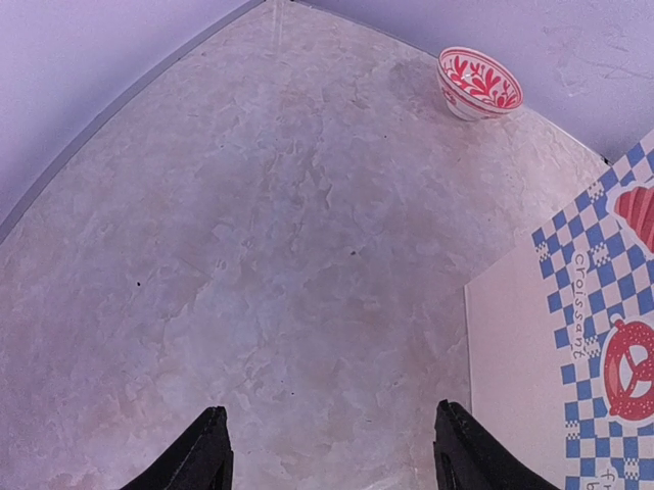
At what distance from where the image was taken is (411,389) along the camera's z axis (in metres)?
0.268

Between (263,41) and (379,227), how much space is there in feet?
1.015

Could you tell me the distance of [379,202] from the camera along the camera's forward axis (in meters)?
0.339

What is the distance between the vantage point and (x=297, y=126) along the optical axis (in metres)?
0.367

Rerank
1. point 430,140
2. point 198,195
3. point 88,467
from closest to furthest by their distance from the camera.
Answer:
point 88,467, point 198,195, point 430,140

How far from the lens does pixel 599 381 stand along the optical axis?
146 millimetres

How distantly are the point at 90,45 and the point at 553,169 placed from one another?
1.900 feet

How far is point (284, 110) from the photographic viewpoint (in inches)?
14.72

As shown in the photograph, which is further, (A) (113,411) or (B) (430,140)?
(B) (430,140)

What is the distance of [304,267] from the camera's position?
300mm

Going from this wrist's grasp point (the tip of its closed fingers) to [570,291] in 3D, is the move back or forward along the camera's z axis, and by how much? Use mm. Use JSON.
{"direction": "forward", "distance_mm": 89}

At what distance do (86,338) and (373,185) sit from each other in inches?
11.65

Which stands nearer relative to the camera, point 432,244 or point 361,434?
point 361,434

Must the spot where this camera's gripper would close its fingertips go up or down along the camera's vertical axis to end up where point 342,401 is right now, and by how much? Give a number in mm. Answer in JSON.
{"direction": "down", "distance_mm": 68}

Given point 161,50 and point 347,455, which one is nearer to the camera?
point 347,455

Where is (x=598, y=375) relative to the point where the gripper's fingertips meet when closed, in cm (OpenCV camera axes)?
(14.5, 1.9, 5.4)

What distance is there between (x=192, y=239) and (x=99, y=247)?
0.090 metres

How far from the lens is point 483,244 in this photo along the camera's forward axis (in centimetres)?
33.7

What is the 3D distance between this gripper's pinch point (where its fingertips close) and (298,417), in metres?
0.174

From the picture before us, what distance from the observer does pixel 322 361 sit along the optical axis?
0.269 m

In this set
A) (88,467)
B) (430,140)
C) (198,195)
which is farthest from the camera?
(430,140)

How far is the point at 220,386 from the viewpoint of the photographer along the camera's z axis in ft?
0.817

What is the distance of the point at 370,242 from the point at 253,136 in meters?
0.161

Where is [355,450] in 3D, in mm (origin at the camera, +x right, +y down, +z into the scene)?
(20, 155, 242)

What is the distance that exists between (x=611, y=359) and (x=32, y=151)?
511 mm

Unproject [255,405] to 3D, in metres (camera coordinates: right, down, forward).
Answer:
(-0.053, 0.119, 0.247)

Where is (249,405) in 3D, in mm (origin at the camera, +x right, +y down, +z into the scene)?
(-58, 119, 246)
